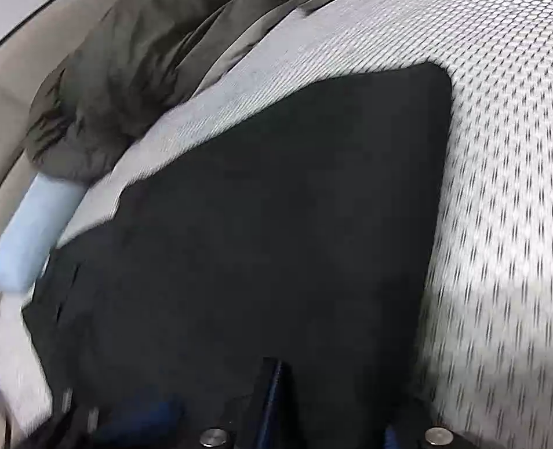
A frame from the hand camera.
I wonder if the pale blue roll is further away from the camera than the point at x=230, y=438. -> yes
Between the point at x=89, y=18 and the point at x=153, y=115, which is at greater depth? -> the point at x=89, y=18
